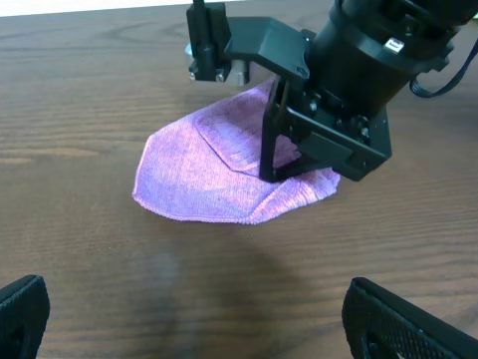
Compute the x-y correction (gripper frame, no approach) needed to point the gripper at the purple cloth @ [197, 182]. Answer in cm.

0.5 right, then 5.3 down

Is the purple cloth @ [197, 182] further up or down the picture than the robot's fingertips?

up

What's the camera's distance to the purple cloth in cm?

28.0

